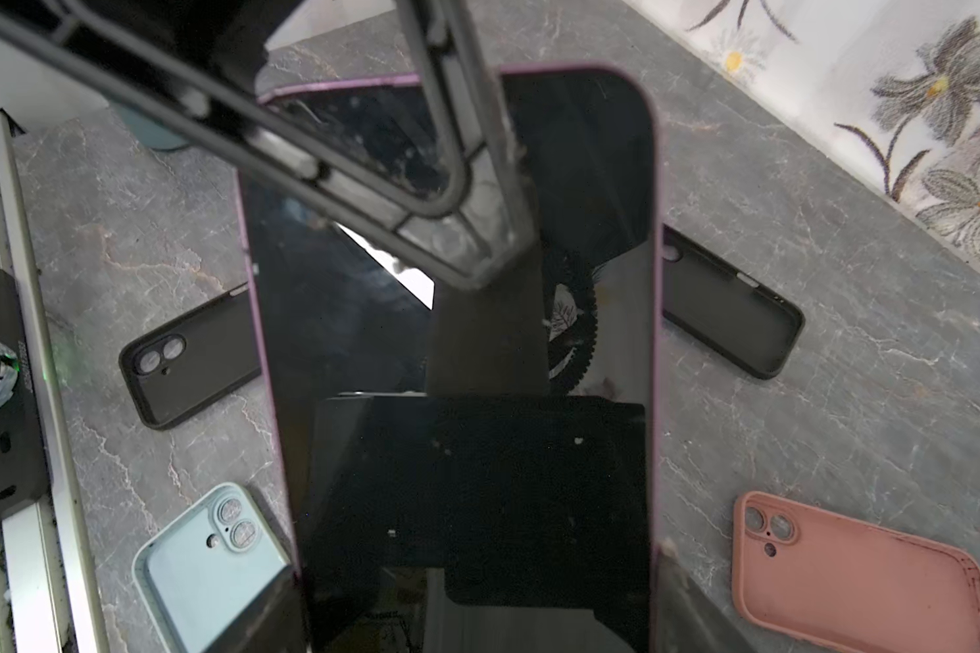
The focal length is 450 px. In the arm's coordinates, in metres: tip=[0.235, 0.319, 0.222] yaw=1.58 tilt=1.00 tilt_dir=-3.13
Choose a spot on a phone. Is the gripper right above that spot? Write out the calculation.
Phone: at (476, 467)
Where the gripper would land: (470, 589)
Error right in the image ≈ 0.002 m
Error up in the image ≈ 0.018 m
Image right, in the arm's axes = (cos(yaw), sin(yaw)) = (cos(1.58), sin(1.58)) = (-0.009, 1.000)
Image up, in the arm's axes = (-sin(yaw), cos(yaw)) = (-1.000, -0.009)
Move = error right · image right + error up · image up = 0.002 · (-0.009, 1.000) + 0.018 · (-1.000, -0.009) = (-0.018, 0.002) m
New position = tip + move = (0.235, 0.319) + (-0.018, 0.002) = (0.217, 0.321) m
Length of the move = √((-0.018)² + 0.002²) = 0.018 m
Lined up (within 0.02 m)? 0.018 < 0.02, so yes
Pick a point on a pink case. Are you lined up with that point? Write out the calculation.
Pink case: at (864, 592)
Where the gripper would land: (470, 589)
Error right in the image ≈ 0.247 m
Error up in the image ≈ 0.006 m
Image right, in the arm's axes = (cos(yaw), sin(yaw)) = (cos(1.58), sin(1.58)) = (-0.009, 1.000)
Image up, in the arm's axes = (-sin(yaw), cos(yaw)) = (-1.000, -0.009)
Move = error right · image right + error up · image up = 0.247 · (-0.009, 1.000) + 0.006 · (-1.000, -0.009) = (-0.008, 0.247) m
New position = tip + move = (0.235, 0.319) + (-0.008, 0.247) = (0.227, 0.566) m
Length of the move = √((-0.008)² + 0.247²) = 0.247 m
Lined up (within 0.02 m)? 0.247 ≥ 0.02, so no
